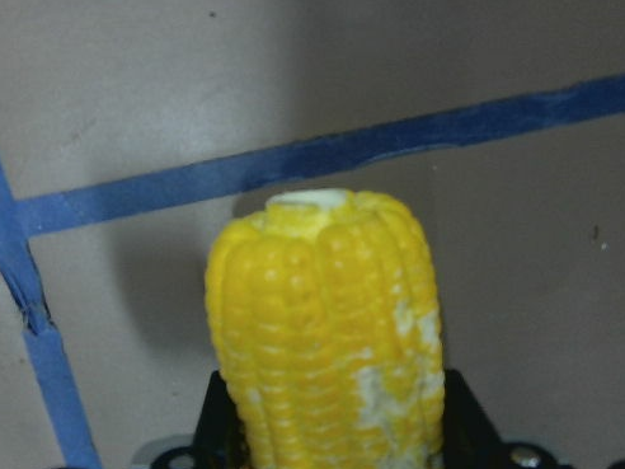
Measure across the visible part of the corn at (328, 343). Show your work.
True size ≈ 5.1 cm
Opposite edges: (215, 347), (440, 340)
Size in pixels = √((440 − 215)² + (347 − 340)²) = 225 px
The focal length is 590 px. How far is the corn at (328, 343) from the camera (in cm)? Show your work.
Depth = focal length × true size ÷ size in pixels = 590 × 5.1 ÷ 225 = 13.4 cm
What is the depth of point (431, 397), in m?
0.131
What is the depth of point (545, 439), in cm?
18.4
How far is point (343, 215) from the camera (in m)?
0.130
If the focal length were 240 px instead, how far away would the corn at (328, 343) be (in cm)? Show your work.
Depth = focal length × true size ÷ size in pixels = 240 × 5.1 ÷ 225 = 5.4 cm
